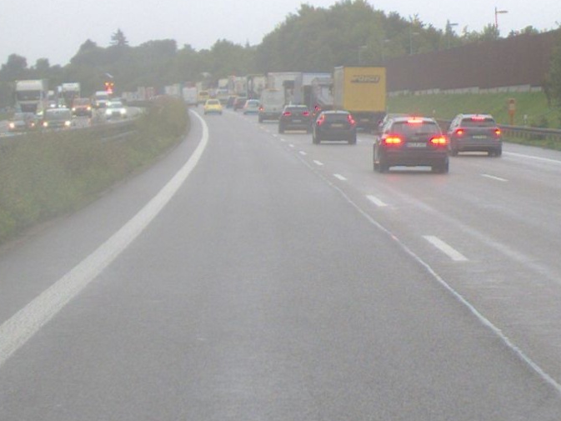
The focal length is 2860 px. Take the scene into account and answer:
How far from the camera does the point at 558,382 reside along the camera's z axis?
16516 millimetres

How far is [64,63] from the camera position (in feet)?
106

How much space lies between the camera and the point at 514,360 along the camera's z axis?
702 inches

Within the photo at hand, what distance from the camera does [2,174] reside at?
3482 cm

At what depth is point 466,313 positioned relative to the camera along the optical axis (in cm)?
2181
